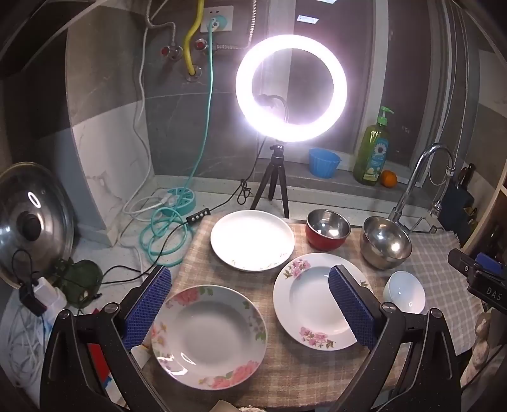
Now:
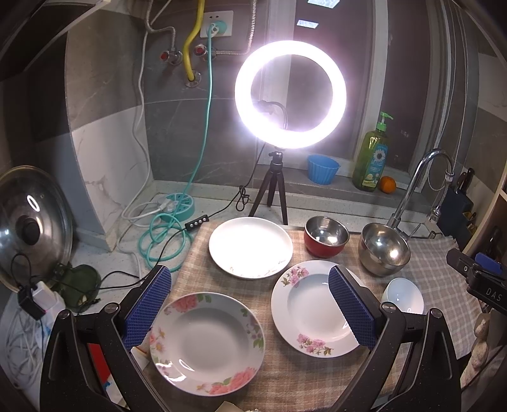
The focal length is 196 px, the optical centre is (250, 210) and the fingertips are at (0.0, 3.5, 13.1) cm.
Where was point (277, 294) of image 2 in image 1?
[279, 286]
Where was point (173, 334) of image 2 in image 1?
[175, 327]
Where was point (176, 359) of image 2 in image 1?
[178, 353]
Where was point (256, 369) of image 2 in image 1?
[258, 362]
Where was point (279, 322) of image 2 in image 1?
[281, 314]
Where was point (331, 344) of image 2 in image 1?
[333, 336]
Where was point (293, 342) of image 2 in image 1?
[295, 335]
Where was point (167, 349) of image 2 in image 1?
[169, 343]
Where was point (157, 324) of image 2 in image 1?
[159, 318]
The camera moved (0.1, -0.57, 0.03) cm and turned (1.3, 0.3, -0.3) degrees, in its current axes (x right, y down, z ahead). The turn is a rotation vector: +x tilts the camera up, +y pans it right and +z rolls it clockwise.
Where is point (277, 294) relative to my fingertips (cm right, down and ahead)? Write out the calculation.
Same point in image 1: (279, 286)
Lens distortion: small
With the camera's turn undone = (279, 286) rotated by (-1.3, -0.3, 0.3) degrees = (278, 291)
Disparity in y = 291 − 294 = -3 px, too small to triangulate
Depth ≈ 30.5 cm
Right of the camera ≈ 4.6 cm
Down from the camera ≈ 14.1 cm
From the fingertips = (right, down, depth) − fingertips = (4.6, 14.1, 30.5) − (0.0, 3.5, 13.1) = (4.6, 10.6, 17.4) cm
Between the fingers? no
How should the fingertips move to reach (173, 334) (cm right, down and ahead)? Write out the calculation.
Same point in image 1: (175, 327)
Lens distortion: too large to triangulate
Depth ≈ 25.1 cm
Right of the camera ≈ -12.3 cm
Down from the camera ≈ 20.0 cm
From the fingertips = (right, down, depth) − fingertips = (-12.3, 20.0, 25.1) − (0.0, 3.5, 13.1) = (-12.3, 16.5, 12.0) cm
Between the fingers? no
